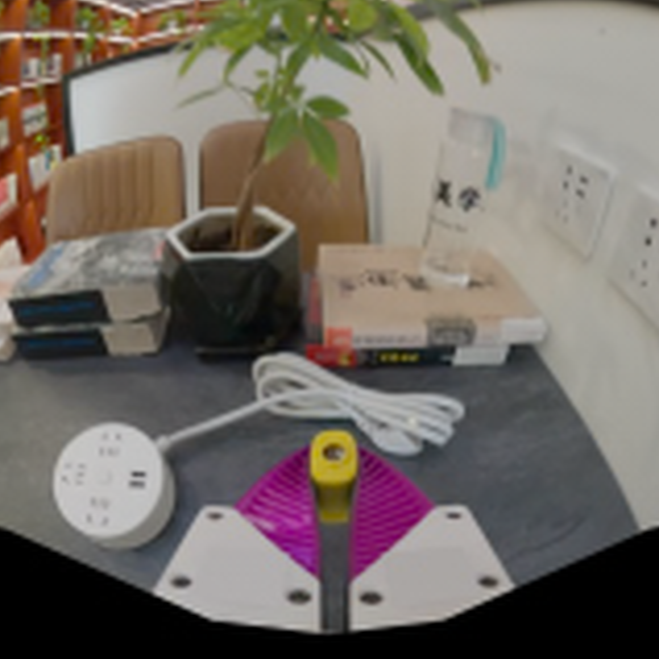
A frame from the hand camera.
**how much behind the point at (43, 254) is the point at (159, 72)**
Roughly 61.1 cm.

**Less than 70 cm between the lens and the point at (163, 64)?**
No.

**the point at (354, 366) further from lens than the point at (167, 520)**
Yes.

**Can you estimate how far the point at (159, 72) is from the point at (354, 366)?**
Roughly 132.1 cm.

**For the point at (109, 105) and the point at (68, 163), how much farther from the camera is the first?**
Roughly 34.0 cm.

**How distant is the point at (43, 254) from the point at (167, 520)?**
Roughly 37.4 cm.

